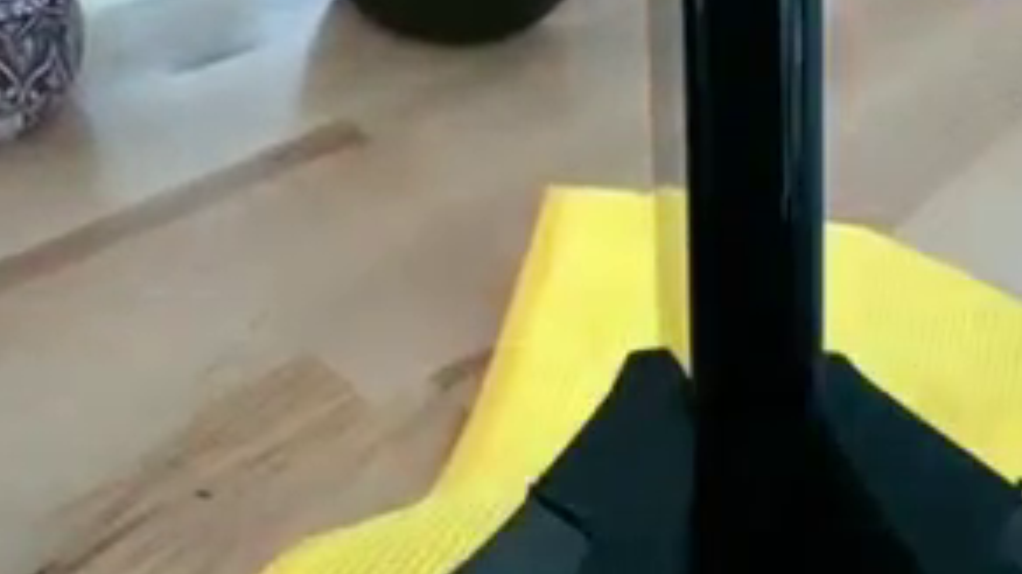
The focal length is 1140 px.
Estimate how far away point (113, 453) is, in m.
0.224
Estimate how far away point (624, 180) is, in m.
0.334
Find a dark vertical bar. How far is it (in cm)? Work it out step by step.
Pixel: (750, 127)
Edge pixels: (692, 191), (821, 189)
Size in the image = √((821 − 692)² + (191 − 189)²) = 129 px
Physical size ≈ 1.0 cm
Distance from the camera = focal length × physical size ÷ size in the image = 1140 × 1.0 ÷ 129 = 8.8 cm
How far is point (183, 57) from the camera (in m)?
0.345
